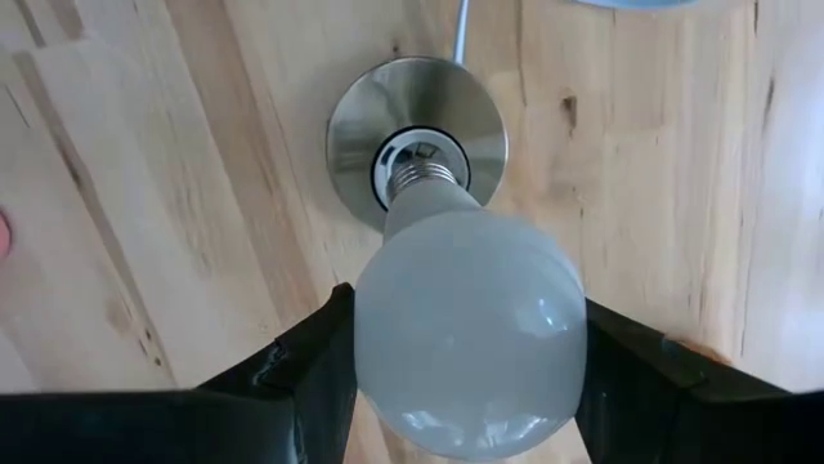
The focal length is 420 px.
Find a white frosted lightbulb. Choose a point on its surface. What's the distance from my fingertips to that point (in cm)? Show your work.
Where the fingertips would meet: pixel (460, 305), depth ≈ 10.9 cm
White frosted lightbulb: pixel (470, 309), depth ≈ 8.2 cm
Forward = object depth − fingertip depth = 8.2 − 10.9 = -2.7 cm
Right of the fingertips ≈ -0.1 cm
Down from the fingertips ≈ -0.4 cm
Straight-line distance = √(forward² + right² + down²) = √((-2.7)² + (-0.1)² + (-0.4)²) = 2.7 cm
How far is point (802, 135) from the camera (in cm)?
24.8
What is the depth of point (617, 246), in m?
0.267
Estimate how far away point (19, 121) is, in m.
0.226
